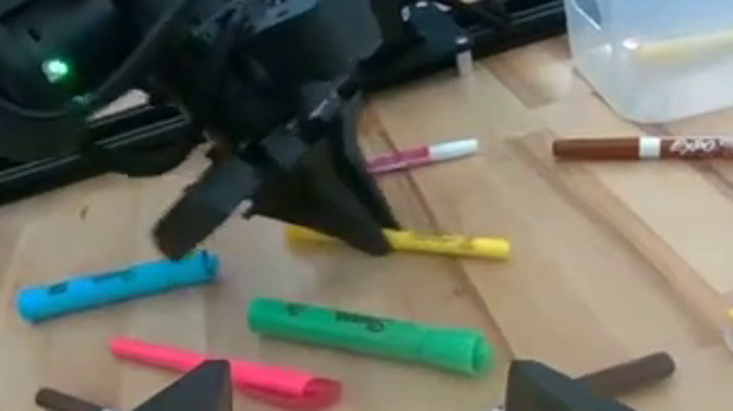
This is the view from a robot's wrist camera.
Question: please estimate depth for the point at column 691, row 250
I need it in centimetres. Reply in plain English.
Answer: 33.5 cm, roughly.

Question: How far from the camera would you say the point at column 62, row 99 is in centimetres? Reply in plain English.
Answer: Roughly 27.6 cm.

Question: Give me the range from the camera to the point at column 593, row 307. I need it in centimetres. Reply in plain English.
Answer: About 31.6 cm from the camera.

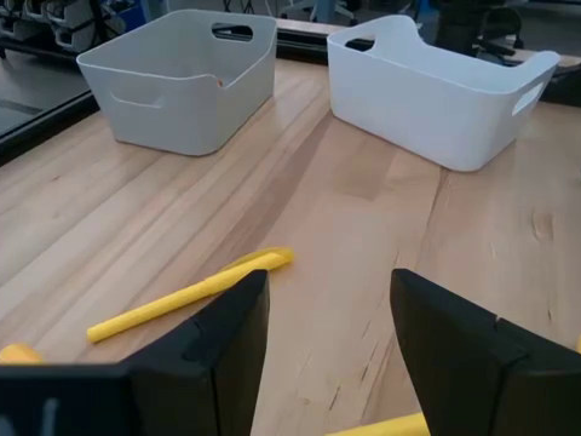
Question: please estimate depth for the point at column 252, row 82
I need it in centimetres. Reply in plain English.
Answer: 42.3 cm, roughly.

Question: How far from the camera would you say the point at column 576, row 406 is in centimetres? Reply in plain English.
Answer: Roughly 4.4 cm.

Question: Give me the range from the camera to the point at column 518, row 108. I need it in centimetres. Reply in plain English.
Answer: About 34.6 cm from the camera.

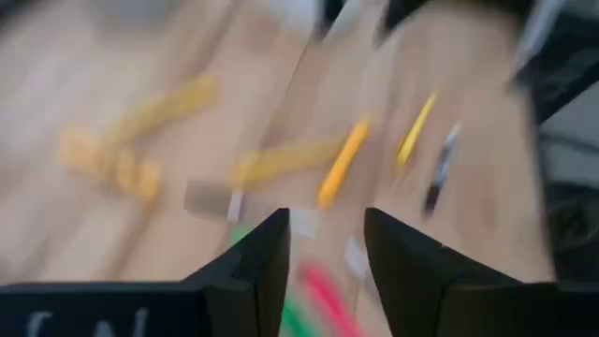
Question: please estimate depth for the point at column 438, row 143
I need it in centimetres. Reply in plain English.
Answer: 38.5 cm, roughly.

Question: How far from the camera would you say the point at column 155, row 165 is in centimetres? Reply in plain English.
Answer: Roughly 32.3 cm.

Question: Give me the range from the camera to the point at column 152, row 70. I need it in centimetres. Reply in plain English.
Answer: About 39.0 cm from the camera.

